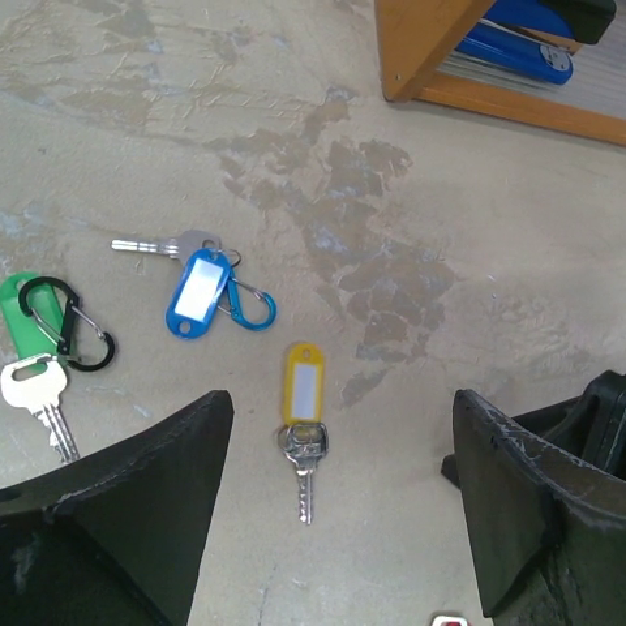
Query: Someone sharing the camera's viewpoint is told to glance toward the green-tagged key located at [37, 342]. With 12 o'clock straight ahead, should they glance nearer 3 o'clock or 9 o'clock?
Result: 9 o'clock
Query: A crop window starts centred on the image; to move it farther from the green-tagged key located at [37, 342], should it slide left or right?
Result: right
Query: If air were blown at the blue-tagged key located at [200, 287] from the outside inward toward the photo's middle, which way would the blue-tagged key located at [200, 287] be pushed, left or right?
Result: right
